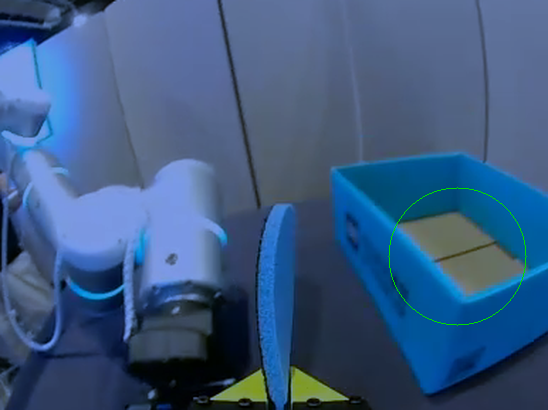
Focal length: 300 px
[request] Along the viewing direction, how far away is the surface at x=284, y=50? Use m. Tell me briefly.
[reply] It's about 1.39m away.
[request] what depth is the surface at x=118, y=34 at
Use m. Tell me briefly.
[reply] I'd estimate 1.40m.
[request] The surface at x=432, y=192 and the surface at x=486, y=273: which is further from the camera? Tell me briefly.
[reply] The surface at x=432, y=192, it's more distant.
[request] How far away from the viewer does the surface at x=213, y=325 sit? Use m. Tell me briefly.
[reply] It's about 0.24m away.
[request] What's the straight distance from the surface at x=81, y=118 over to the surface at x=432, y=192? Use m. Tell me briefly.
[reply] 1.91m or so.
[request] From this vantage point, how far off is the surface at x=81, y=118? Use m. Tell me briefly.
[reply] Its depth is about 1.56m.
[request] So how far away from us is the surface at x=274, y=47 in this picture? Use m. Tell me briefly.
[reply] Its depth is about 1.37m.
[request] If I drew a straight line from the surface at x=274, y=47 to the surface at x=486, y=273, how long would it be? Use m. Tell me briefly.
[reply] Looks like 1.37m.
